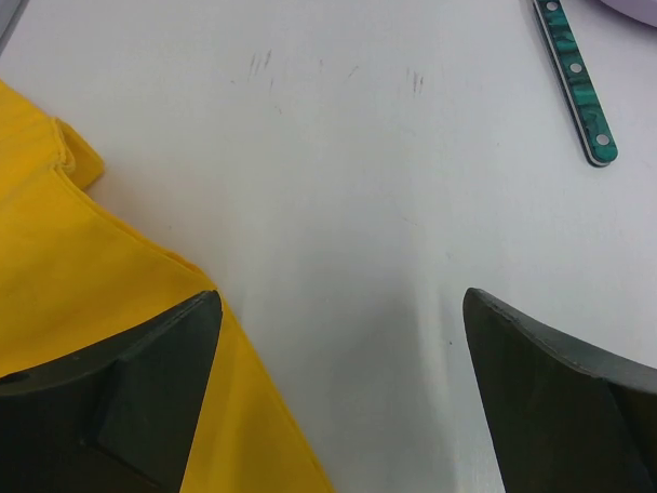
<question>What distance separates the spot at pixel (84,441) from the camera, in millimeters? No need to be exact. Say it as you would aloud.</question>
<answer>Seventy-four millimetres.</answer>
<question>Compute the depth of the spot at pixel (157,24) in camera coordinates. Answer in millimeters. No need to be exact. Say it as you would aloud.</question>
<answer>Two hundred seventy millimetres.</answer>
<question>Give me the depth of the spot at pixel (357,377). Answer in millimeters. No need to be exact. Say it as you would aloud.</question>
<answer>One hundred seventy-four millimetres.</answer>
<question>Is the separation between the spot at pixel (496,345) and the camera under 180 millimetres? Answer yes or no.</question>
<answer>Yes.</answer>
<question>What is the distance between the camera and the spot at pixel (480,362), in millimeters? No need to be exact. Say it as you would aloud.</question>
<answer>One hundred twenty-nine millimetres.</answer>
